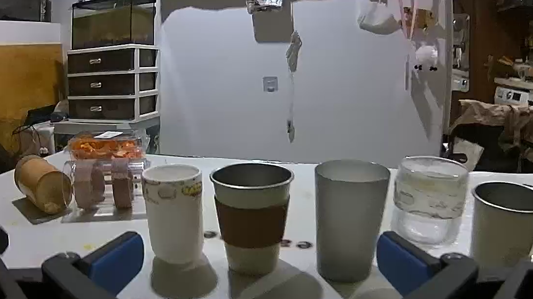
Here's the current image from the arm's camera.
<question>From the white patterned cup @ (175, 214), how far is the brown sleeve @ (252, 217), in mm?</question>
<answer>About 79 mm apart.</answer>
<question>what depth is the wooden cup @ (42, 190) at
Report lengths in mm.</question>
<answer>The camera is 459 mm from the wooden cup @ (42, 190).</answer>
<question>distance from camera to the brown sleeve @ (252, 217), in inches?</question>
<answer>13.2 in.</answer>
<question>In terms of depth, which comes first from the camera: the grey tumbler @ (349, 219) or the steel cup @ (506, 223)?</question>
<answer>The steel cup, I think.</answer>
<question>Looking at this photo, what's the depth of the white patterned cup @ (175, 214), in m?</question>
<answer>0.351 m, roughly.</answer>
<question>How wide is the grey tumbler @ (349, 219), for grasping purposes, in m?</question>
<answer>Approximately 0.063 m.</answer>
